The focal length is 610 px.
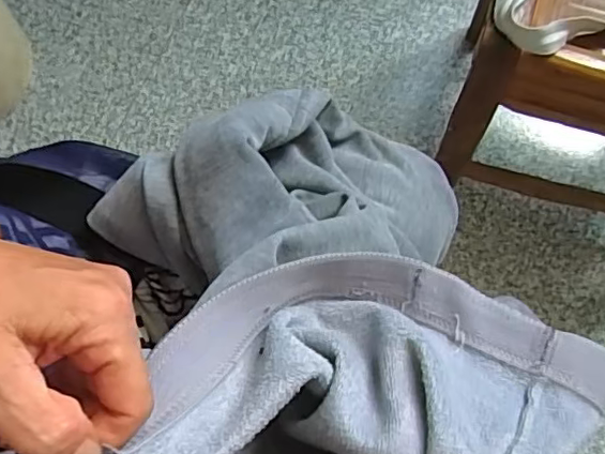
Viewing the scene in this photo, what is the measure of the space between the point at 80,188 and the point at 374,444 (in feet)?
0.766

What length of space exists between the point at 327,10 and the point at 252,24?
11.7 centimetres

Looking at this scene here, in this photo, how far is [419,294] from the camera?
326 mm

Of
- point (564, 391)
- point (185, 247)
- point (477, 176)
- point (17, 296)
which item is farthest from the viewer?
point (477, 176)

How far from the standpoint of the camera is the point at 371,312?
1.031 ft

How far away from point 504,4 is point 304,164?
11.46 inches

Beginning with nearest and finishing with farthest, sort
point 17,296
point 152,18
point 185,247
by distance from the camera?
1. point 17,296
2. point 185,247
3. point 152,18

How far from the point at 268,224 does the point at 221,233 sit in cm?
2.9

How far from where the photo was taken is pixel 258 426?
249 mm

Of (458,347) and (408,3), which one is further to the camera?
(408,3)

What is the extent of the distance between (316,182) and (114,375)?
203 millimetres

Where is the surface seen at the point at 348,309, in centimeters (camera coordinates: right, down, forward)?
(2.5, 4.4, 32.2)

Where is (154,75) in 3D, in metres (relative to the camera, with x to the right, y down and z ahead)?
(-0.215, -0.222, 0.885)

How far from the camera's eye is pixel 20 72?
0.862 metres

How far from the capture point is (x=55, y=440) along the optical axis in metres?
0.199

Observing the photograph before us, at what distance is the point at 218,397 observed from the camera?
10.34 inches

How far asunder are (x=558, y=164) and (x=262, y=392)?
742 millimetres

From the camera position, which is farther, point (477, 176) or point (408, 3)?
point (408, 3)

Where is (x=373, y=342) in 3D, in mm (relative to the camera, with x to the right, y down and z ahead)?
(36, 58, 307)

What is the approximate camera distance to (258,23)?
36.11 inches

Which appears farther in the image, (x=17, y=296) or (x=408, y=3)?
(x=408, y=3)

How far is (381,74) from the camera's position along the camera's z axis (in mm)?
894

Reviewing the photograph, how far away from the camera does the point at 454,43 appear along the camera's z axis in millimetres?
918
